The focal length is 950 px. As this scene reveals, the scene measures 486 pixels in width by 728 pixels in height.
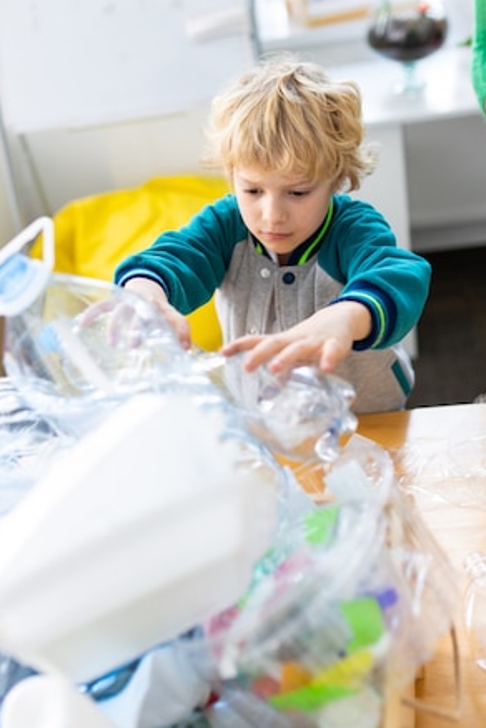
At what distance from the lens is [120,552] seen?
20.0 inches

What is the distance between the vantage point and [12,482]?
72 cm

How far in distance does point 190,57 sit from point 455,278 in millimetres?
1076

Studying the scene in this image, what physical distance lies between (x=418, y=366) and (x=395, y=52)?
761mm

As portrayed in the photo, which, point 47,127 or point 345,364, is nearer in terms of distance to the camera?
point 345,364

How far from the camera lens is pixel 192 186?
7.42 feet

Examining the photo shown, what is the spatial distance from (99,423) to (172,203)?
157 cm

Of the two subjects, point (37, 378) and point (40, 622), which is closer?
point (40, 622)

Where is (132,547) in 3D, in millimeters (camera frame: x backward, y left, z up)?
(-506, 59, -97)

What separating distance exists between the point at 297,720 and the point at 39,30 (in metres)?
1.82

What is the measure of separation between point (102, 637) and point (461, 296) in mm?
2250

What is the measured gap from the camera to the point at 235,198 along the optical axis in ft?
3.83

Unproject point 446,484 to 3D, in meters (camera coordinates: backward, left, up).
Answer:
(-0.97, -0.20, -0.12)

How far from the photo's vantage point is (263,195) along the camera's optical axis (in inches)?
40.5

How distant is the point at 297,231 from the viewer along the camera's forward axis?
106cm

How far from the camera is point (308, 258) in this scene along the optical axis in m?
1.13

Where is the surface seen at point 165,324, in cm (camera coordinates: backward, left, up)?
(-82, 7, 3)

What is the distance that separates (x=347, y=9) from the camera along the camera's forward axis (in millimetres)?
2274

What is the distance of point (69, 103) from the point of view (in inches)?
83.9

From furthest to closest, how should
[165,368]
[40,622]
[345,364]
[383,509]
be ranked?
[345,364], [165,368], [383,509], [40,622]

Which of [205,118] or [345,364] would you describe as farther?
[205,118]

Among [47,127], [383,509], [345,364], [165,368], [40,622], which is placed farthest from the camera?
[47,127]

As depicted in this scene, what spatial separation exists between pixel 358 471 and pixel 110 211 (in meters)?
1.63
